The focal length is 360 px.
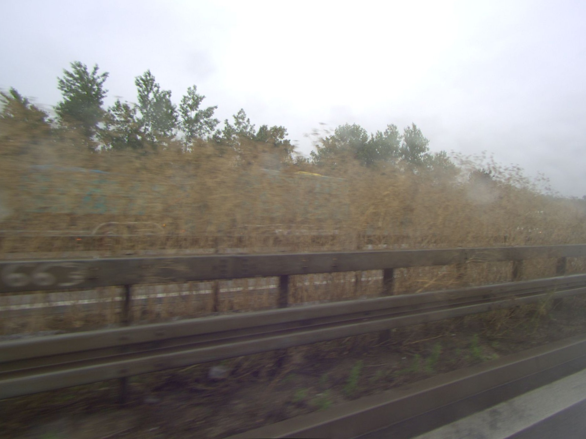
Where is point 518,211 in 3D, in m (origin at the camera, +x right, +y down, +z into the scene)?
(3.61, -0.12, 5.80)

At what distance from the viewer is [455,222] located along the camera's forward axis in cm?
495

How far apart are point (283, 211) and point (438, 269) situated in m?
2.46

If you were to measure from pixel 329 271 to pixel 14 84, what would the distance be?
9.92 feet

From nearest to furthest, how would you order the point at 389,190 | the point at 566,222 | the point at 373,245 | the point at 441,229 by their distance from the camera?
the point at 373,245 < the point at 389,190 < the point at 441,229 < the point at 566,222

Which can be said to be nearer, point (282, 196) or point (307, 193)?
point (282, 196)

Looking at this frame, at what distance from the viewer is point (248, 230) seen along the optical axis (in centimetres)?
354

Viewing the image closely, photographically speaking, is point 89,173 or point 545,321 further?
point 545,321

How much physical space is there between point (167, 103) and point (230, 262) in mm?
1509

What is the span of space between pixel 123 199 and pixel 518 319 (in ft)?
15.1

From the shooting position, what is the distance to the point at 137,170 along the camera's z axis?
3185mm

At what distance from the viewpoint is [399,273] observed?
448cm

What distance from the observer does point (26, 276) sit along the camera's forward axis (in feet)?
7.18

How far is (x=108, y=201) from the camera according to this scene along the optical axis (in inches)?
112

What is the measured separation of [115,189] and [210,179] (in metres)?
0.93

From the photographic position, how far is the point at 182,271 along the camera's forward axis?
8.56 ft

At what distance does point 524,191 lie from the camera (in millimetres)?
6131

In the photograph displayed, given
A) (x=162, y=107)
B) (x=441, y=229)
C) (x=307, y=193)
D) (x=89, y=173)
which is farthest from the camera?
(x=441, y=229)

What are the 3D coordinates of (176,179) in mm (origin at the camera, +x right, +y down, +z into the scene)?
(-1079, -360, 3336)

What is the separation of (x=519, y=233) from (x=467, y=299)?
113 inches

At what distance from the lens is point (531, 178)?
652 cm

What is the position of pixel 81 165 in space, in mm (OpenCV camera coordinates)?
(-1695, -419, 2885)

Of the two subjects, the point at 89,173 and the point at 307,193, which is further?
the point at 307,193
